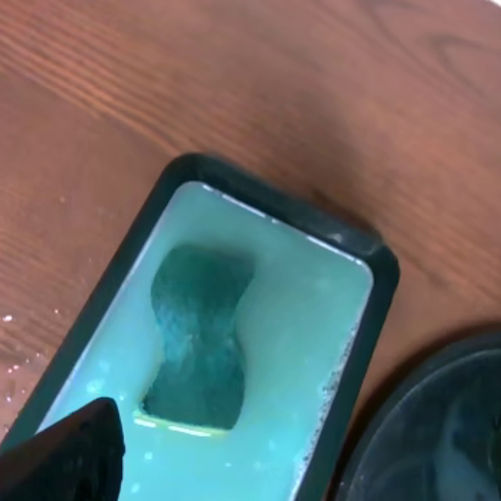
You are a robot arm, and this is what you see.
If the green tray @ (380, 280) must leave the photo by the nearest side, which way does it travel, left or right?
right
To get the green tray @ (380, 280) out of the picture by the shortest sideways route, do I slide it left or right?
right
